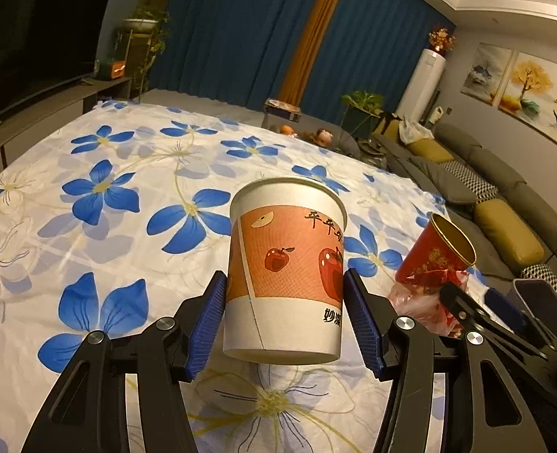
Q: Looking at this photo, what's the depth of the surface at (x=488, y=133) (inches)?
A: about 69.8 inches
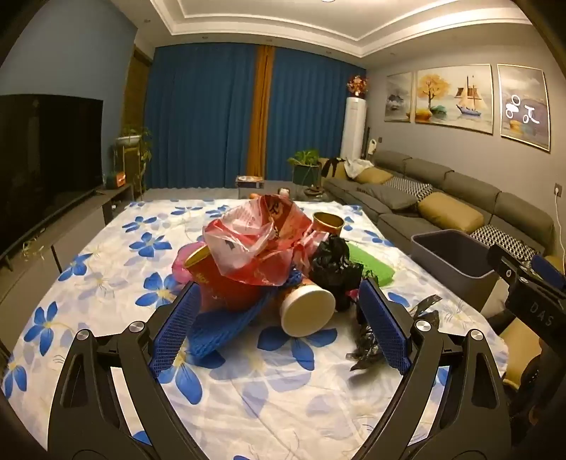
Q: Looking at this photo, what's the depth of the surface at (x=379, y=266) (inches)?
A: about 14.9 inches
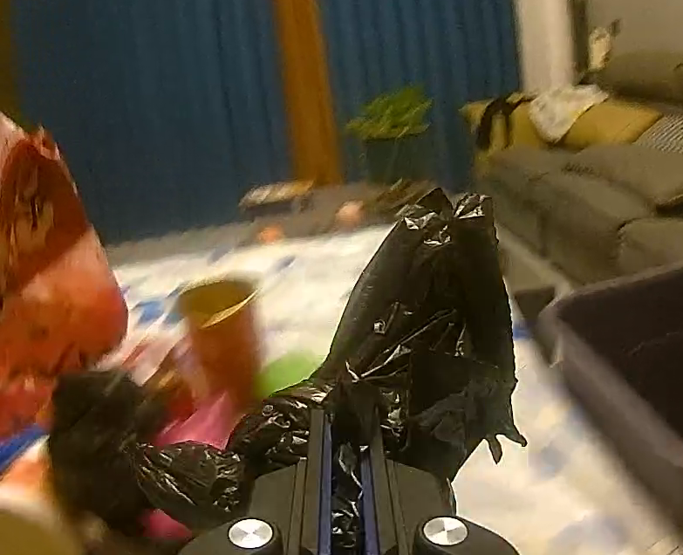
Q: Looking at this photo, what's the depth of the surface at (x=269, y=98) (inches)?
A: about 126.7 inches
